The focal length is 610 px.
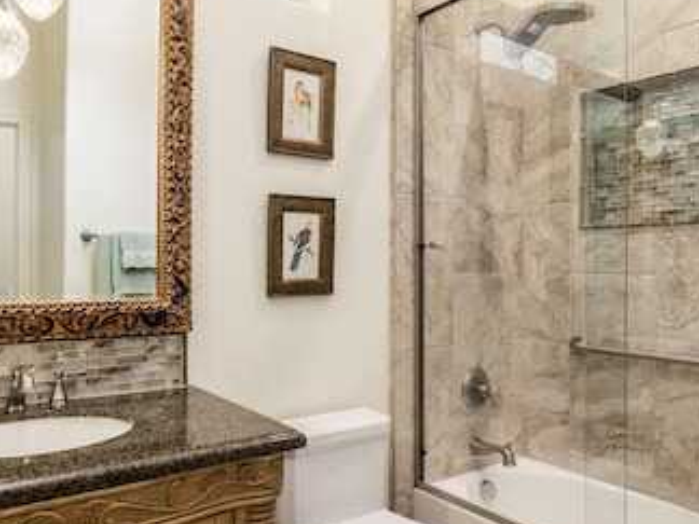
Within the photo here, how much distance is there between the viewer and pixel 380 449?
1.98m

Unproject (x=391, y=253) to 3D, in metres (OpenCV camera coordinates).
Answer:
(0.15, -0.03, 2.32)

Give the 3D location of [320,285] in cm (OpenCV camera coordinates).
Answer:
(-11, 8, 209)

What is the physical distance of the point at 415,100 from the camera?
240 centimetres

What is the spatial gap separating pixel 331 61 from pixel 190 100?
0.58m

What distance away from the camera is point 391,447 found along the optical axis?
230 cm

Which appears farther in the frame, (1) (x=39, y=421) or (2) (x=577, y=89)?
(2) (x=577, y=89)

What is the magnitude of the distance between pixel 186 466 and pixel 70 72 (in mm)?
1103

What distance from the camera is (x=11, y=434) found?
1368mm

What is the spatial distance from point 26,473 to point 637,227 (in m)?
2.13

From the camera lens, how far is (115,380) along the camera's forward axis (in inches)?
64.6

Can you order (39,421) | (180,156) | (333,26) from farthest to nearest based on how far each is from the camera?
(333,26) > (180,156) > (39,421)

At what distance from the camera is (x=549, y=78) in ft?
7.95

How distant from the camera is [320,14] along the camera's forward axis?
2.12 meters

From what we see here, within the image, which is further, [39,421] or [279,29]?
[279,29]

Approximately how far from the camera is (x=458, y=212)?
8.12ft

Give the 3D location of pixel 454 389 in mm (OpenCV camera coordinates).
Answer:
(407, 512, 2459)

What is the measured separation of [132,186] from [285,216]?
516mm

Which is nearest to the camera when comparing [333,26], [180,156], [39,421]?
[39,421]

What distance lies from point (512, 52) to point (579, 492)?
164 cm

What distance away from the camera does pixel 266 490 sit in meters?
1.36

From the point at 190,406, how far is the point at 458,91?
5.29ft

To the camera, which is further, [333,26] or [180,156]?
[333,26]
